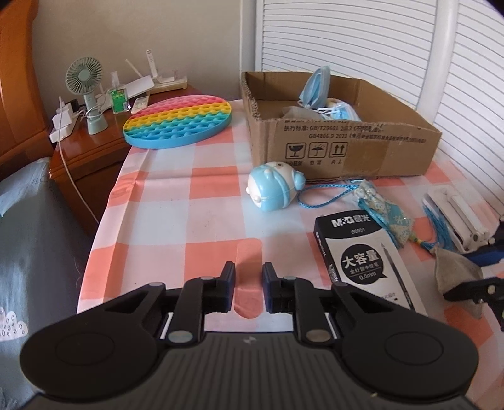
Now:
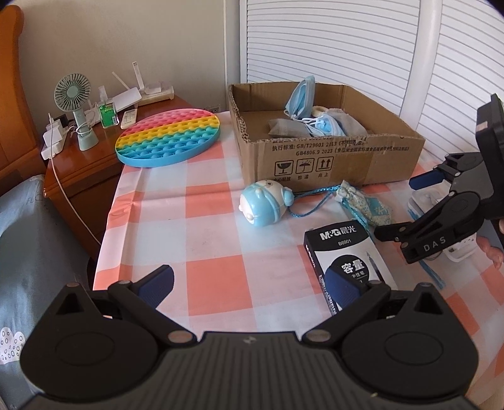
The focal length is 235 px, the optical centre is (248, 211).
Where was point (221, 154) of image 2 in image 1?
[231, 138]
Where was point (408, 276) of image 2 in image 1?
[423, 272]
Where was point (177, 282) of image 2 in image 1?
[175, 264]
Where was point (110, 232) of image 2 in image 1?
[110, 210]
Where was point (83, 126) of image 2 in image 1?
[92, 110]
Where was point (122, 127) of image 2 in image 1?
[132, 113]
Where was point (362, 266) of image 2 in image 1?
[376, 258]
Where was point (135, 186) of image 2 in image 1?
[139, 166]
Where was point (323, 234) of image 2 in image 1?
[335, 221]
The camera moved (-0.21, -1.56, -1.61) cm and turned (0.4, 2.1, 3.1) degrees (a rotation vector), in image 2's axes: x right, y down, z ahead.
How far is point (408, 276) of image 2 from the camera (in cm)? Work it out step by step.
Same point in image 1: (423, 272)
Lens distortion: too large to triangulate
Estimated depth ≈ 19.6 cm
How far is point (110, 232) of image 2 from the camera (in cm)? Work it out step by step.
Same point in image 1: (110, 210)
Lens distortion: too large to triangulate
Estimated depth ≈ 24.4 cm
